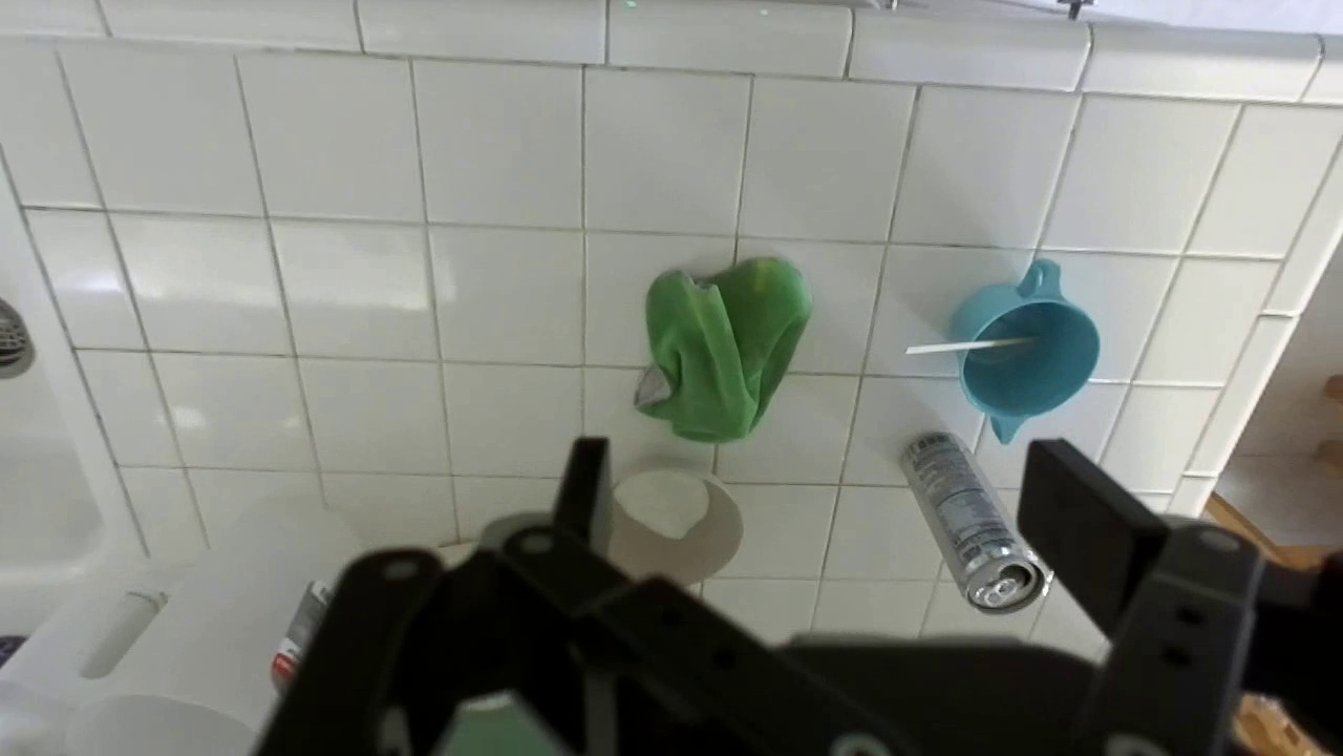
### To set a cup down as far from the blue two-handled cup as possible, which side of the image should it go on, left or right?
left

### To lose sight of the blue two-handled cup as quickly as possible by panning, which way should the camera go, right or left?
left

